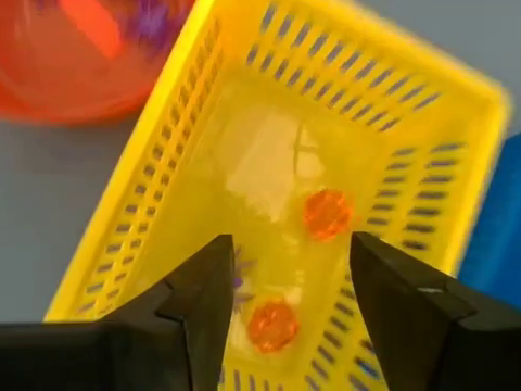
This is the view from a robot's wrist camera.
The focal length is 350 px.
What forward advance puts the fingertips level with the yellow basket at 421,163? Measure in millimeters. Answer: 47
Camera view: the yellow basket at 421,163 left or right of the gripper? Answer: right
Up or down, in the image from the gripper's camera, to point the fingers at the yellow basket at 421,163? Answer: up
